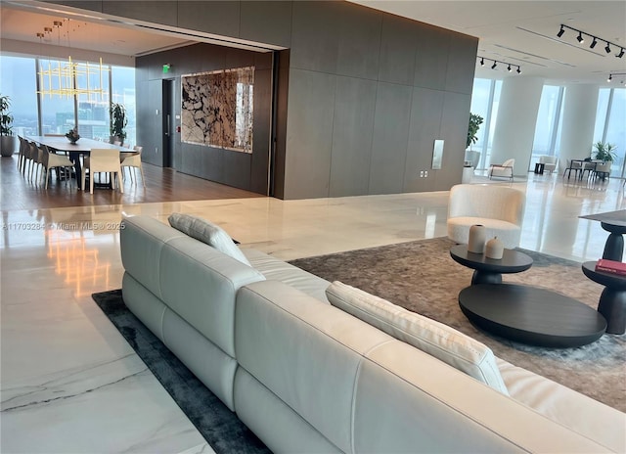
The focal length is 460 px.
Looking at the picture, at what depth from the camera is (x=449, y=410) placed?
1.14 metres

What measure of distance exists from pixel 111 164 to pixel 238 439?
750cm

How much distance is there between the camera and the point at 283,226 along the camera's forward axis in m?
6.47

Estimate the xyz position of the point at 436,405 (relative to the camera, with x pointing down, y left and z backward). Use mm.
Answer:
(453, -314, -1166)

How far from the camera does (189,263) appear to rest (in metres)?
2.30

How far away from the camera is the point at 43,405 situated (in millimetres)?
2215

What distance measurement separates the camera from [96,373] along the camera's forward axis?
2506 millimetres

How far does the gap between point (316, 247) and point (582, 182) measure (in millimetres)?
13476

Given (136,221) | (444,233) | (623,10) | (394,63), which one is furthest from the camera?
(394,63)

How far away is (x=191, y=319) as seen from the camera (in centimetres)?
233

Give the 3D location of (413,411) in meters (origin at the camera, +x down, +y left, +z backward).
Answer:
(0.48, -0.26, -1.20)

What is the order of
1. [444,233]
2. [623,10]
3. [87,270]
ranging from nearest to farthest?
1. [87,270]
2. [444,233]
3. [623,10]

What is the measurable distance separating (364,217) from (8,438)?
602 centimetres

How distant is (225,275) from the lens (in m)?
2.04

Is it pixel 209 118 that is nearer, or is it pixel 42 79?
pixel 209 118

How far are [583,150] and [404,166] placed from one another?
11455 mm

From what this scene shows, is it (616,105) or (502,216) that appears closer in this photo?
(502,216)

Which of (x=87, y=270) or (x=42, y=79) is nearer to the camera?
(x=87, y=270)

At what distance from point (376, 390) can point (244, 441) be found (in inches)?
37.7

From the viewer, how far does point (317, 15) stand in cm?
844

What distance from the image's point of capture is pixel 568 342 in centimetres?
268

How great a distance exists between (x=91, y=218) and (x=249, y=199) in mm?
3111

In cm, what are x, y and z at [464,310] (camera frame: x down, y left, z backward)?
(56, -100, -305)
